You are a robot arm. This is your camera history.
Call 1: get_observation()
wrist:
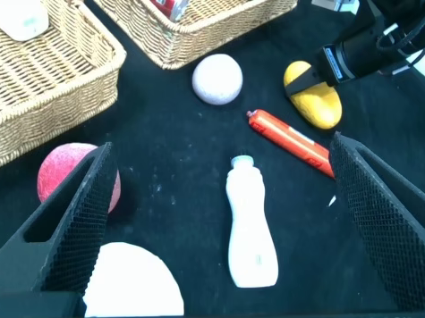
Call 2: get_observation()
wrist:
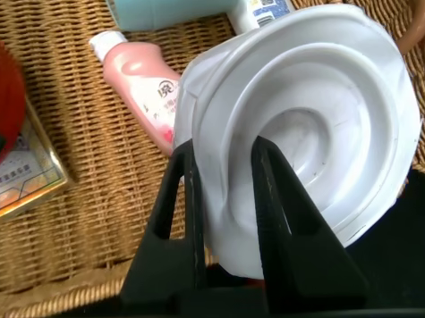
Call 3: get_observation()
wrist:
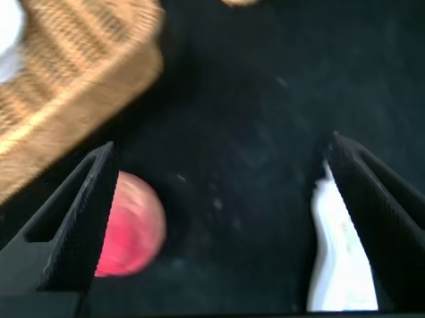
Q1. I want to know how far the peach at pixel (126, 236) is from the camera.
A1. 15.9 centimetres

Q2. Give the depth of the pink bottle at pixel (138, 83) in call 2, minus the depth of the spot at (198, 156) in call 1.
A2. -12.9 centimetres

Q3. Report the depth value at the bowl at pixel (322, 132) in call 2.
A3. 13.7 centimetres

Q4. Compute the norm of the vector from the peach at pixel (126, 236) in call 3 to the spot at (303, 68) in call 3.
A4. 20.0 centimetres

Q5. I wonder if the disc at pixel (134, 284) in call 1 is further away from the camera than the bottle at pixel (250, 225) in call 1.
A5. nope

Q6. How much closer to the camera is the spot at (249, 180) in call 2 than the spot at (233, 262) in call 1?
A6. 14.9 centimetres

